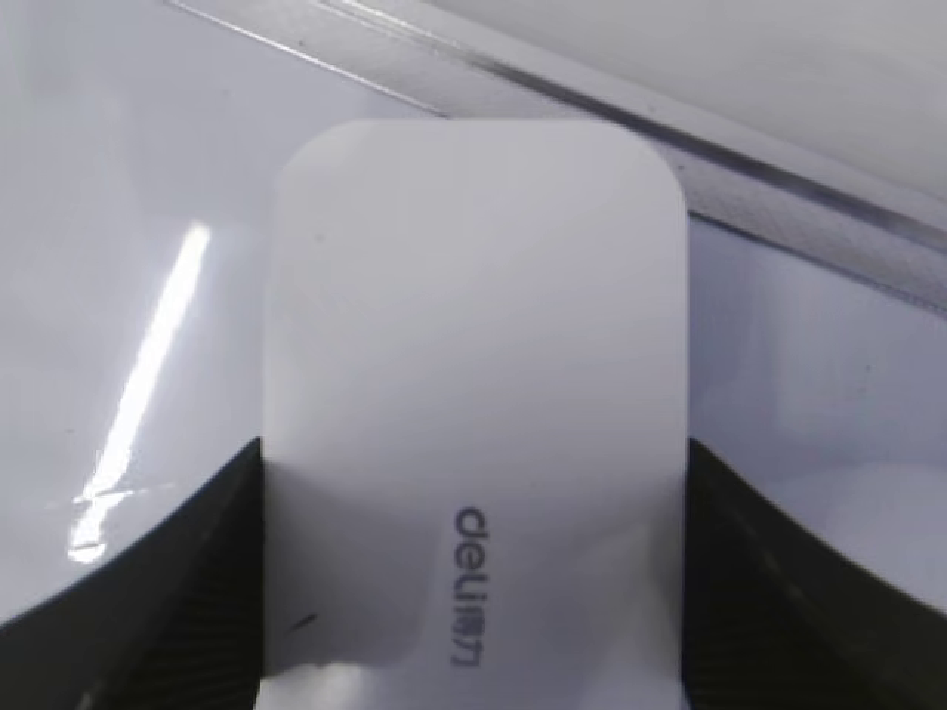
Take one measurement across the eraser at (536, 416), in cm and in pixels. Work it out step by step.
Physical size ≈ 5.9 cm
Edges: (265, 412), (686, 419)
Size in the image = sqrt((686 - 265)^2 + (419 - 412)^2) = 421 px
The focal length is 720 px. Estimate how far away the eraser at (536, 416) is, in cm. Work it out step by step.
Distance from the camera = focal length * physical size / size in the image = 720 * 5.9 / 421 = 10.1 cm
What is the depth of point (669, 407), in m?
0.10
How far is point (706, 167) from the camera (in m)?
0.13
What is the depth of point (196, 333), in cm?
15.7
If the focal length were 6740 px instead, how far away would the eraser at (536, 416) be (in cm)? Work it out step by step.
Distance from the camera = focal length * physical size / size in the image = 6740 * 5.9 / 421 = 94.5 cm
